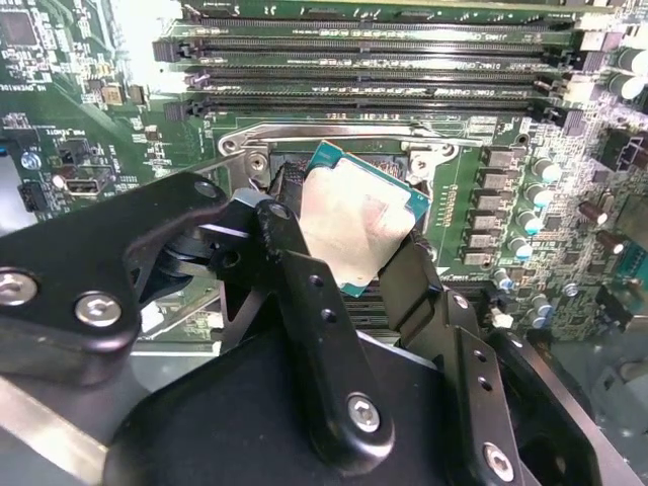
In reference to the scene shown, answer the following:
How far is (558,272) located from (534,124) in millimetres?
86

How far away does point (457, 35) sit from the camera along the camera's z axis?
14.8 centimetres

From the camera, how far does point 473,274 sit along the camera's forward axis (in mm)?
210

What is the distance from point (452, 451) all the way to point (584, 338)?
216 mm

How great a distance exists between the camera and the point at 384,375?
81mm

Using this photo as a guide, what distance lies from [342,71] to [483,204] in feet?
0.279

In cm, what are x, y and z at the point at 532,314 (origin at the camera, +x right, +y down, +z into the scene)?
(11.6, 4.1, 22.1)

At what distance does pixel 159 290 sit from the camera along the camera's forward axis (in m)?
0.094

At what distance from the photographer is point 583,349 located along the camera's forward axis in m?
0.233

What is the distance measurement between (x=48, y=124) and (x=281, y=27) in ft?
0.348

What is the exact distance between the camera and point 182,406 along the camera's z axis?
0.057 metres

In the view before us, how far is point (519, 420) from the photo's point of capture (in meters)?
0.100

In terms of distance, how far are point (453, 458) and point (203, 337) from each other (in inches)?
7.47

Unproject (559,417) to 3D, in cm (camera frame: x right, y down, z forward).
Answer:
(5.5, 4.1, 9.2)

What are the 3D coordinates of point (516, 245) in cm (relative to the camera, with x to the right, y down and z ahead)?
(9.5, 0.2, 19.5)

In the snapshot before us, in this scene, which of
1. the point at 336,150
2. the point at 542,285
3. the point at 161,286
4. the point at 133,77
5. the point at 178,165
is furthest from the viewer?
the point at 542,285

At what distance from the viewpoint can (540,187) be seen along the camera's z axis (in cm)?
17.9

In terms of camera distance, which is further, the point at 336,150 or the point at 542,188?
the point at 542,188

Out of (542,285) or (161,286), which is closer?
(161,286)

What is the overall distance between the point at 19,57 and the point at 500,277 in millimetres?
232

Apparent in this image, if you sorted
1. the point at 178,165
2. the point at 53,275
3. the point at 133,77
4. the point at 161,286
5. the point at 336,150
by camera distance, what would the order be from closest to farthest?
the point at 53,275 < the point at 161,286 < the point at 336,150 < the point at 133,77 < the point at 178,165

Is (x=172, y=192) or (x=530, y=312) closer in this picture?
(x=172, y=192)

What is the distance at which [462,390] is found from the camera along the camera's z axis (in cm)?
8.0
